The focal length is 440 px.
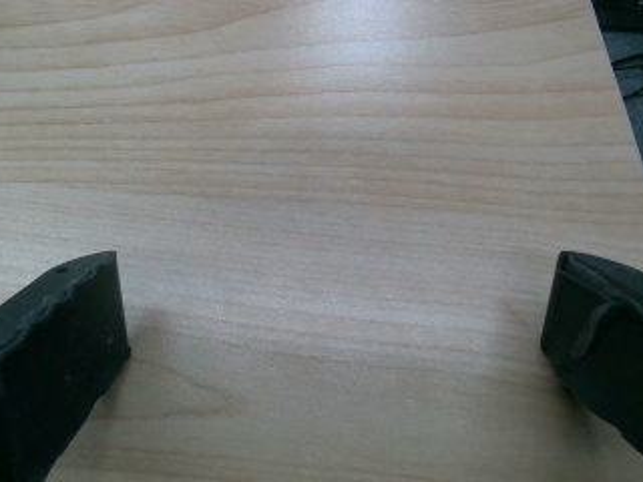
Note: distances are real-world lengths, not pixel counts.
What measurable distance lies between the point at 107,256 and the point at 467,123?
10.3 cm

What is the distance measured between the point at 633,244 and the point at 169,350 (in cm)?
11.6

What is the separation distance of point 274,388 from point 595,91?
5.08 inches

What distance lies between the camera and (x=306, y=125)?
0.412 feet

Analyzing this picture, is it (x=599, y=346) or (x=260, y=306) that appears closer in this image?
(x=599, y=346)

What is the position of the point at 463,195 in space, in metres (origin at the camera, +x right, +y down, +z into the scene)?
(0.037, -0.012, 0.117)

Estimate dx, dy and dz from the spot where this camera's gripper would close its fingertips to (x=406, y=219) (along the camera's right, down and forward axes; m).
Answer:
(0.019, -0.012, 0.001)

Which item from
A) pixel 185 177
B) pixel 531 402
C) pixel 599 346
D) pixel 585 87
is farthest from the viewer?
pixel 585 87

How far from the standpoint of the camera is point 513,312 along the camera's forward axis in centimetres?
10.3

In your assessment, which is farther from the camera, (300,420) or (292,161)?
(292,161)

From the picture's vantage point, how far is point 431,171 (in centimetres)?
12.0

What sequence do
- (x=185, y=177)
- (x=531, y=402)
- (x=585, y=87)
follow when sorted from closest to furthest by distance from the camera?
1. (x=531, y=402)
2. (x=185, y=177)
3. (x=585, y=87)

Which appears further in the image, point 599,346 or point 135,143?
point 135,143

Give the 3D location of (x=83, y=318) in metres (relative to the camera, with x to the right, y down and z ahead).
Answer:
(-0.039, 0.013, 0.069)

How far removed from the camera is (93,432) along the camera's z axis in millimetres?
87

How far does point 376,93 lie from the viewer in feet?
0.435

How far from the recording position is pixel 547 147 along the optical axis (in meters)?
0.126

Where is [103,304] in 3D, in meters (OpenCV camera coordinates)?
(-0.038, 0.011, 0.075)

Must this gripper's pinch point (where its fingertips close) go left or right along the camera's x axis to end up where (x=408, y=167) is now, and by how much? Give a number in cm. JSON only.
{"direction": "right", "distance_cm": 2.1}

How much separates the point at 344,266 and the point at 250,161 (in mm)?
39

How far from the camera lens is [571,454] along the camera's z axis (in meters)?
0.091

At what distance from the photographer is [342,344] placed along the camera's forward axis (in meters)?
0.098

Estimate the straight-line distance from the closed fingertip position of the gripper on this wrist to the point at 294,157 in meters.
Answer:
0.032

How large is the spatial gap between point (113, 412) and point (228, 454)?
0.026m

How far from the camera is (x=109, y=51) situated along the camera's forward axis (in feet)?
0.445

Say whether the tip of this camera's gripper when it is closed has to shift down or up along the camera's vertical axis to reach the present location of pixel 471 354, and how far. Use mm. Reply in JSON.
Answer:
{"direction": "down", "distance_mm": 19}

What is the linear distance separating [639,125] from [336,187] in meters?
1.279
